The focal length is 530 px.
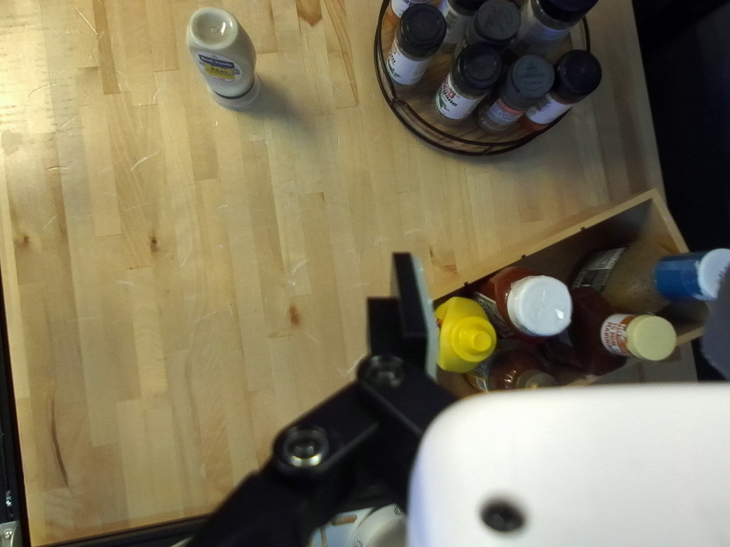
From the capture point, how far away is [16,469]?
55.7cm

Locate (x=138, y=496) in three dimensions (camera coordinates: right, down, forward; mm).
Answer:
(-242, 239, 568)

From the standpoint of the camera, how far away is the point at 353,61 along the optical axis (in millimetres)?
614

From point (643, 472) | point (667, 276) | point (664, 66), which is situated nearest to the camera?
point (643, 472)

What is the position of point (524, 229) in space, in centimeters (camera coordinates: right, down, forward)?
(18.7, -5.2, 62.8)

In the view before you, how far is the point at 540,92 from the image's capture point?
1.610ft

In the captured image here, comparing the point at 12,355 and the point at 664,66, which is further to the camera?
the point at 664,66

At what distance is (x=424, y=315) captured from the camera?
0.132 meters

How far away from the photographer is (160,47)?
0.591m

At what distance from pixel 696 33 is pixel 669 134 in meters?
0.147

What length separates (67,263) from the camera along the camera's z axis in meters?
0.570

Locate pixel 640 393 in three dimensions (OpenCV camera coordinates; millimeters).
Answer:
(47, 21, 93)

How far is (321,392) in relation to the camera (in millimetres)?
594

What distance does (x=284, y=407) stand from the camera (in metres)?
0.589

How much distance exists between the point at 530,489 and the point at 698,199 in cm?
88.9

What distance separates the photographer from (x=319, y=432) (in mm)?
106

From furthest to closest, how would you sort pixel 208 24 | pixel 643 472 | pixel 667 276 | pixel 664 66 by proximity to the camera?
1. pixel 664 66
2. pixel 208 24
3. pixel 667 276
4. pixel 643 472

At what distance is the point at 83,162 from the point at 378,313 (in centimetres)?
54.8

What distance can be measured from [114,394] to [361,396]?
21.25 inches

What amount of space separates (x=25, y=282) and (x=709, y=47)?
0.934 m

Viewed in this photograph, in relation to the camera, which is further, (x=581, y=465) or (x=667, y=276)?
(x=667, y=276)

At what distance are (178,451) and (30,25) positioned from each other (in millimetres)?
498

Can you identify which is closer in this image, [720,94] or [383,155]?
[383,155]
